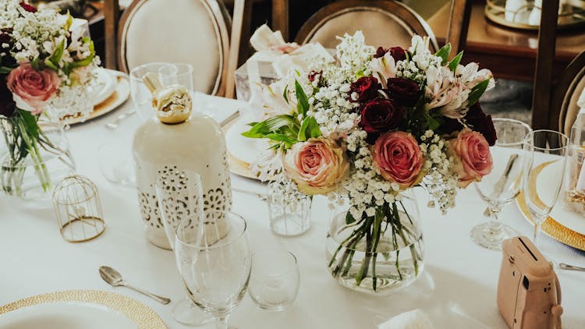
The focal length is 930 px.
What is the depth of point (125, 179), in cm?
156.2
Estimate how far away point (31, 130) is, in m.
1.464
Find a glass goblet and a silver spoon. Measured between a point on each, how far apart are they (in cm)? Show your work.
Glass goblet: pixel (501, 182), depth ≈ 130.9 cm
Silver spoon: pixel (120, 281), depth ≈ 131.1 cm
Gap in the image plane ≈ 55.6 cm
Depth gap = 131.1 − 130.9 = 0.2 cm
Straight-line distance = √(gap in the image plane² + depth gap²) = √(55.6² + 0.2²) = 55.6 cm
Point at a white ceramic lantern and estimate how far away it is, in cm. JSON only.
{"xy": [179, 154], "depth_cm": 131.3}
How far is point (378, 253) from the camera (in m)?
1.243
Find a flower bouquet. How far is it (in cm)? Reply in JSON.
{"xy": [378, 148], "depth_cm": 114.3}
